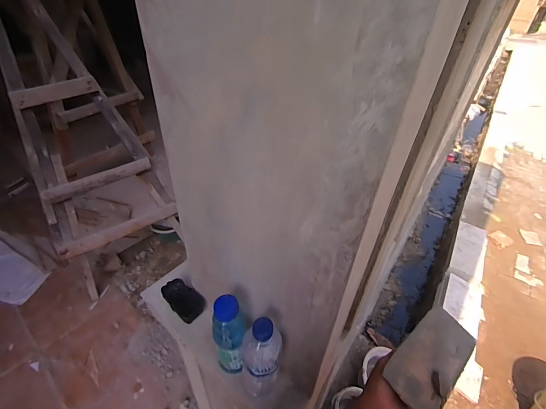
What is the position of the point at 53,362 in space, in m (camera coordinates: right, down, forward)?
(-0.888, 0.639, 1.280)

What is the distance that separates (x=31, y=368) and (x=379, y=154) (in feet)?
5.295

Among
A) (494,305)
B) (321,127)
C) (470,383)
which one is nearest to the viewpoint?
(321,127)

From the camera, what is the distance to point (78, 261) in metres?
1.384

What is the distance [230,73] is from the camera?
313 mm

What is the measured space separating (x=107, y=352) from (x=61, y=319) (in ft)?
0.922

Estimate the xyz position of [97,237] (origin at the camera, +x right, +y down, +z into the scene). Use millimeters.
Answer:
(-746, 139, 1304)

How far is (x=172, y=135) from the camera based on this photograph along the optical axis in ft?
1.462

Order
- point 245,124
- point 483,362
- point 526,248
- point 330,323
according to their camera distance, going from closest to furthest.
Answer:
point 245,124
point 330,323
point 483,362
point 526,248

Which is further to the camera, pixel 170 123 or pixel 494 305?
pixel 494 305

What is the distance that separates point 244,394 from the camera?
56.6 cm

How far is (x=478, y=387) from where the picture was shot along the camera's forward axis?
55.04 inches

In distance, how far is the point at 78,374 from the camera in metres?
1.263

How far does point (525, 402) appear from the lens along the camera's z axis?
138.4cm

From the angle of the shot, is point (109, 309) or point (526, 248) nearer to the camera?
point (109, 309)

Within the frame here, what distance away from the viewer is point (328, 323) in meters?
0.406

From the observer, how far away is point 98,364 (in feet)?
4.244

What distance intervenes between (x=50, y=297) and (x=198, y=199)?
54.70 inches

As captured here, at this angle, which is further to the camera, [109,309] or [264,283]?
[109,309]

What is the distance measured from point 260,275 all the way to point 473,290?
67.49 inches

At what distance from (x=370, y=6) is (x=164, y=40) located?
10.48 inches

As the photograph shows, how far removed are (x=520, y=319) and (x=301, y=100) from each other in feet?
7.601

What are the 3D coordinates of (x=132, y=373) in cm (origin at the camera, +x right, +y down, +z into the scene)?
(-57.4, 69.3, 127.6)
